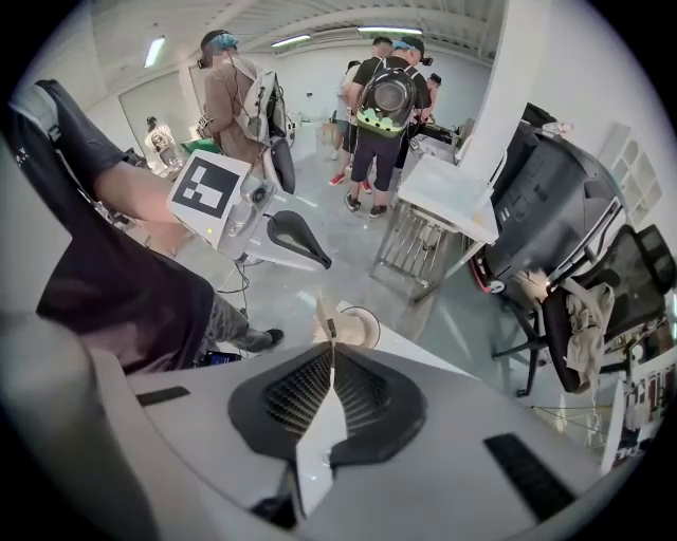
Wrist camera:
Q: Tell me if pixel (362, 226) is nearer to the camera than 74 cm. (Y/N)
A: N
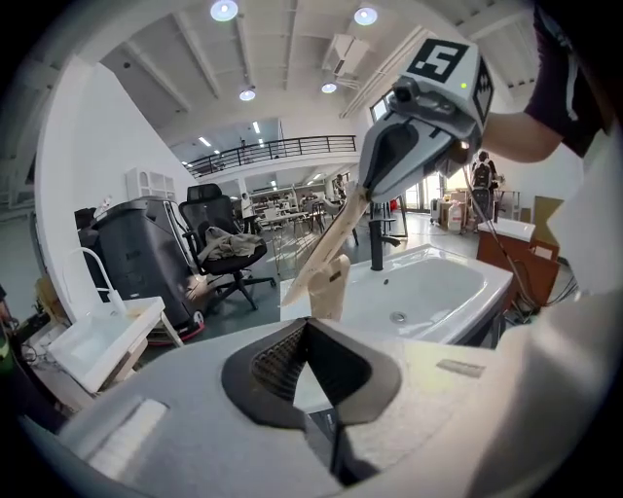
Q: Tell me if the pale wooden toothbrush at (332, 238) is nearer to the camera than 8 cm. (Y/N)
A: N
